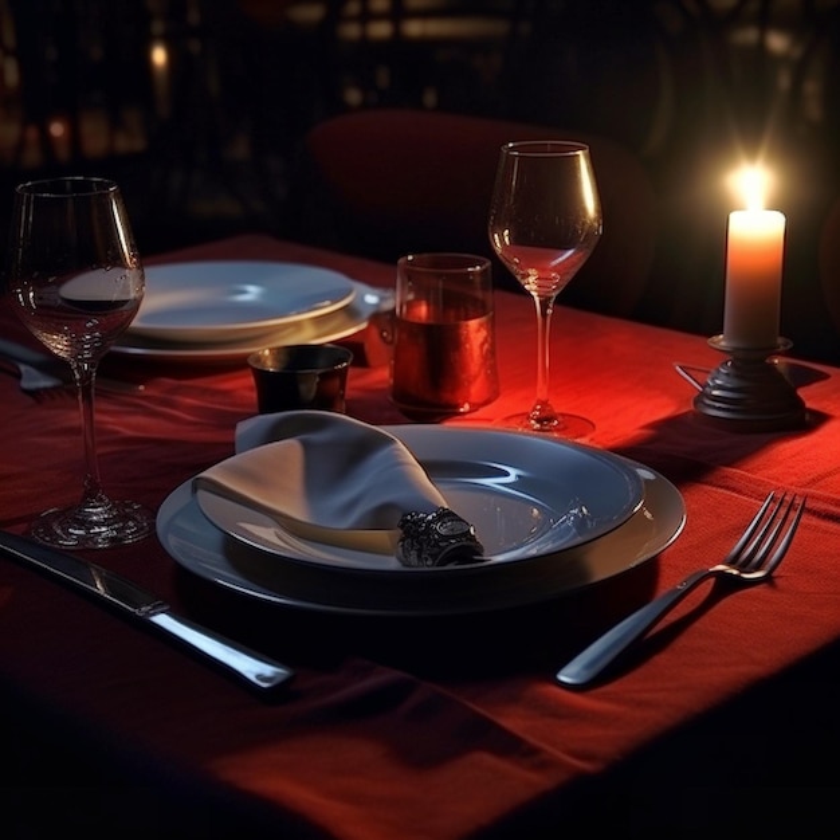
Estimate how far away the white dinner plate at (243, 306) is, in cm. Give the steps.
Opposite edges: (142, 300), (352, 300)
Actual span: about 17.5 cm
Span in the image = 352 - 142 = 210 px
Focal length: about 2030 px
Distance from the camera = focal length * actual span / span in the image = 2030 * 17.5 / 210 = 169.2 cm
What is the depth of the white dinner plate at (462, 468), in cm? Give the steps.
Opposite edges: (198, 476), (629, 518)
Actual span: about 25.4 cm
Span in the image = sqrt((629 - 198)^2 + (518 - 476)^2) = 433 px
Distance from the camera = focal length * actual span / span in the image = 2030 * 25.4 / 433 = 119.1 cm
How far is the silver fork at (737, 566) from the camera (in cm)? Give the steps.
Opposite edges: (578, 687), (806, 497)
Actual span: about 16.3 cm
Span in the image = sqrt((806 - 578)^2 + (687 - 497)^2) = 297 px
Distance from the camera = focal length * actual span / span in the image = 2030 * 16.3 / 297 = 111.4 cm
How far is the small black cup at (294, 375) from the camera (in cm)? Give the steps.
Opposite edges: (248, 359), (352, 359)
Actual span: about 7.0 cm
Span in the image = 352 - 248 = 104 px
Distance from the camera = focal length * actual span / span in the image = 2030 * 7.0 / 104 = 136.6 cm
